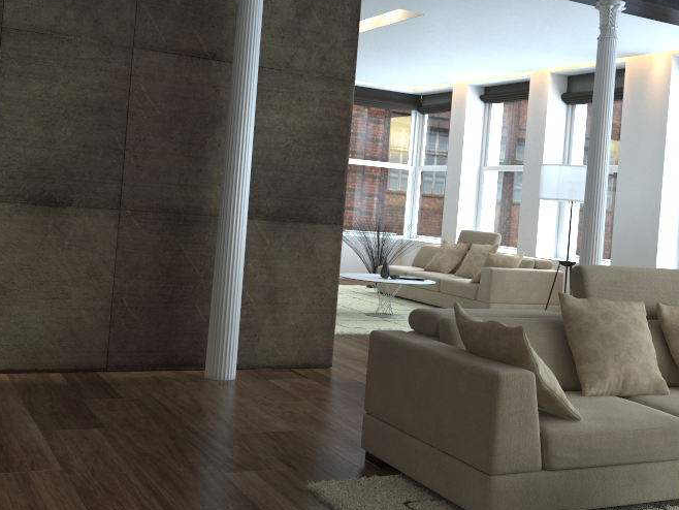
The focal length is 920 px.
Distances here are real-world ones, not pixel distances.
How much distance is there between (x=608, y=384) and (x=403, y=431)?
0.95 m

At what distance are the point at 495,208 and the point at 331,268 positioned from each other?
6.81 metres

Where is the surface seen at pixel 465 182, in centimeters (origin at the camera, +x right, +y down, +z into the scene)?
(182, -104, 1303)

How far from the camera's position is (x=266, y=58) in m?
6.04

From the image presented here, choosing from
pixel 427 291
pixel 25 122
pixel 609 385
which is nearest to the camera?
pixel 609 385

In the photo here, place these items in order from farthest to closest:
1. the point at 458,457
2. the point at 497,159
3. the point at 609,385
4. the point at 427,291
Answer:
1. the point at 497,159
2. the point at 427,291
3. the point at 609,385
4. the point at 458,457

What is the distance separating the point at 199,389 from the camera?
5.45 metres

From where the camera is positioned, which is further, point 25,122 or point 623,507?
point 25,122

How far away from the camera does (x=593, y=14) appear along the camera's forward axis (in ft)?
25.9

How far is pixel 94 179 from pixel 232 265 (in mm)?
986

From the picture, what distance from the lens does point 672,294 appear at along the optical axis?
461 centimetres

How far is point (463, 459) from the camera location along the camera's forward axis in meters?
3.47

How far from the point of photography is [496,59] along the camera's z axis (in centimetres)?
1062

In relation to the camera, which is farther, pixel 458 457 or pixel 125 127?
pixel 125 127

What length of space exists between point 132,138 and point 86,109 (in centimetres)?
32

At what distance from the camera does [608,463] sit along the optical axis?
355 centimetres

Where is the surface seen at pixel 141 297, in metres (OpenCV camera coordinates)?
(-1.23, 0.26, 5.82)

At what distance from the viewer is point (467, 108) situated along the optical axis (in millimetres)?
12946

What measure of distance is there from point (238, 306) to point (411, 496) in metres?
2.40

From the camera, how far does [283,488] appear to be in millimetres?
3716

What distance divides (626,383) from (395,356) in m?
1.06

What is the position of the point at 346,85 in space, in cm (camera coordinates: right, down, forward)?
(5, -118, 630)

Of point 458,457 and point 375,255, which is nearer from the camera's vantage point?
point 458,457
